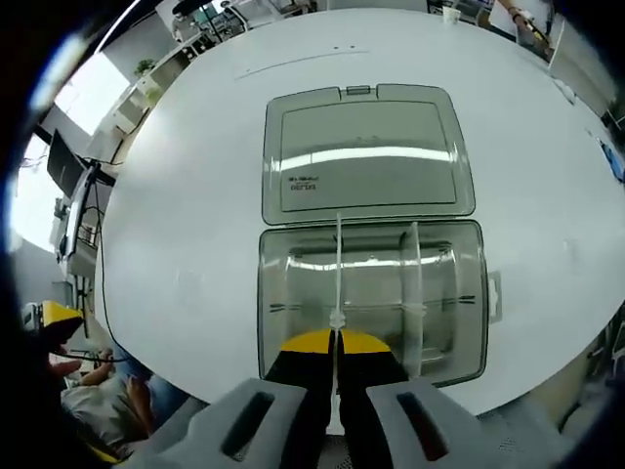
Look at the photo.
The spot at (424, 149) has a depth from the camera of 13.6 cm.
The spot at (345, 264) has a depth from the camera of 17.6 cm.
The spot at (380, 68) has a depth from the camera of 24.9 cm.
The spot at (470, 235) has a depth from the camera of 12.0 cm.
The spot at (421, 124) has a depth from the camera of 13.6 cm.
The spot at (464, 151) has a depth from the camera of 12.9 cm.
